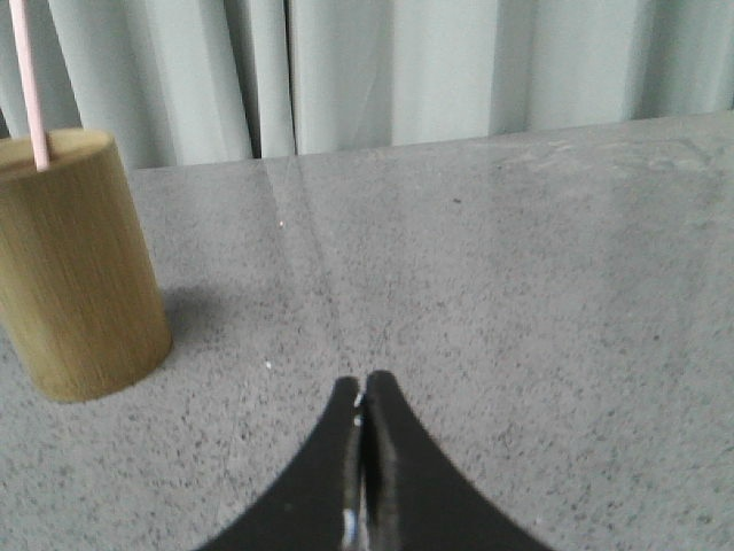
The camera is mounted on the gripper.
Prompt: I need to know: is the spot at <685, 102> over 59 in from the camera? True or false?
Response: False.

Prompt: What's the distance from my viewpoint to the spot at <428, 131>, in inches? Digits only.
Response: 27.4

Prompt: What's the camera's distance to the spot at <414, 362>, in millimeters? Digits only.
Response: 318

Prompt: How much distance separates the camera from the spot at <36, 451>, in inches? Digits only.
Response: 11.1

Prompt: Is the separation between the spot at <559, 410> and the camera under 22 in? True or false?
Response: True.

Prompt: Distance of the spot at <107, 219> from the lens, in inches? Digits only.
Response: 11.3

